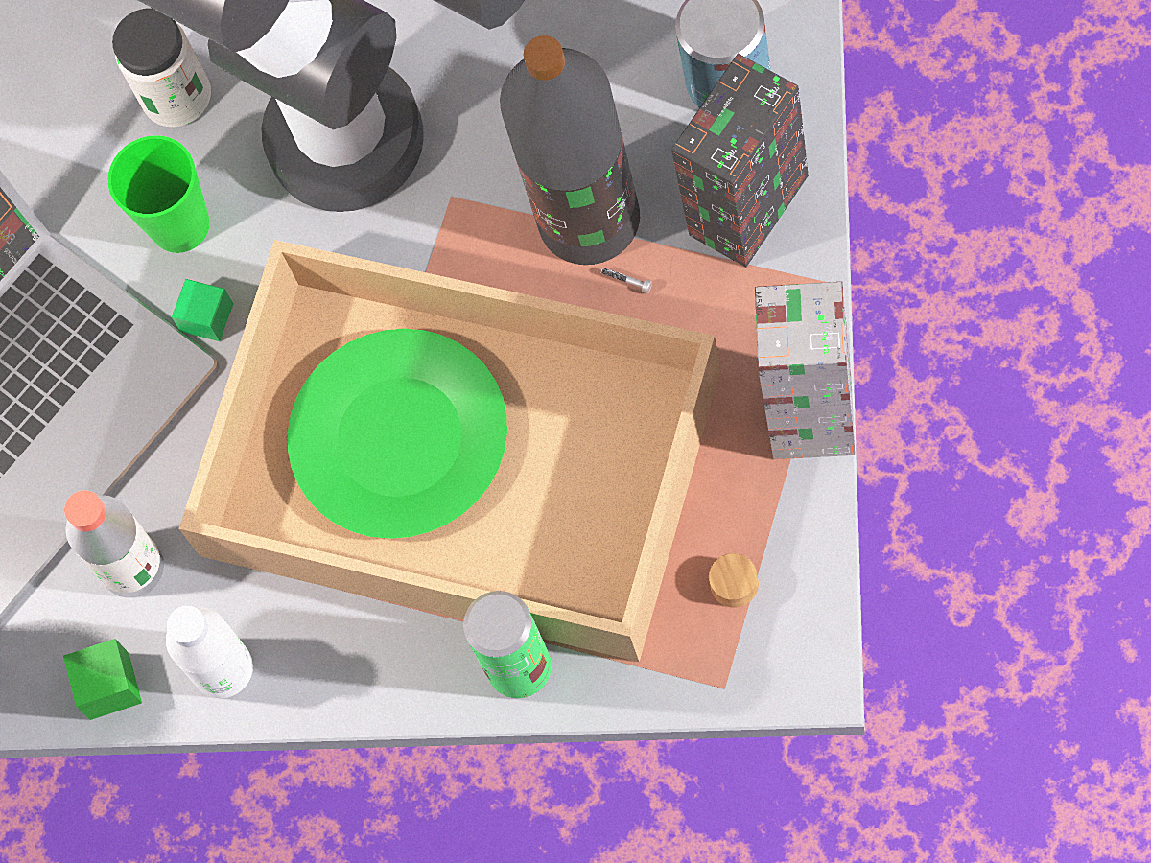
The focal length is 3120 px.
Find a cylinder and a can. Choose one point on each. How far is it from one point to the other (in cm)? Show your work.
Cylinder: at (733, 580), depth ≈ 250.9 cm
Can: at (507, 644), depth ≈ 239.6 cm
Offset across the image ≈ 18.4 cm
Depth offset = 250.9 - 239.6 = 11.3 cm
Total distance = sqrt(offset across the image^2 + depth offset^2) = sqrt(18.4^2 + 11.3^2) = 21.6 cm
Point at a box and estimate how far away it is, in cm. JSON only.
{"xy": [741, 159], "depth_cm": 246.5}
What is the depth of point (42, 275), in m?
2.684
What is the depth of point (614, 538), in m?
2.553
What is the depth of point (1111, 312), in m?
3.552
